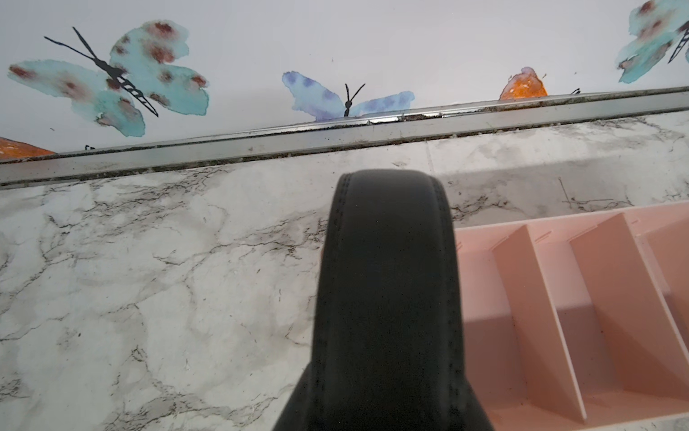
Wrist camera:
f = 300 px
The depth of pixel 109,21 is 9.3 inches.
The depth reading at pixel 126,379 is 10.0 inches.
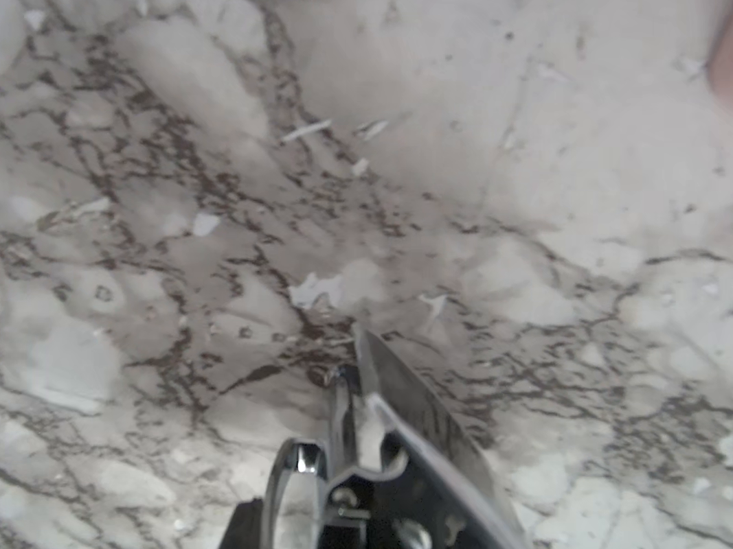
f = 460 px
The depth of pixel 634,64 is 4.6 inches.
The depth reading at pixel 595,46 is 4.5 inches.
